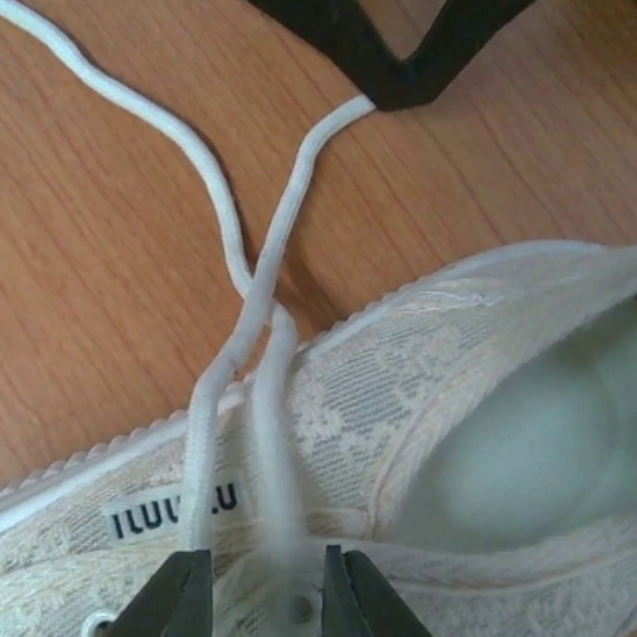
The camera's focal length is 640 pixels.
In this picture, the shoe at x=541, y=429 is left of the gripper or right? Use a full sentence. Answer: To reach the shoe at x=541, y=429, the hand has to go right.
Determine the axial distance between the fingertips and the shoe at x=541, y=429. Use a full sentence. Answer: Measured along the approach axis, the fingertips are short of the shoe at x=541, y=429 by 52 millimetres.
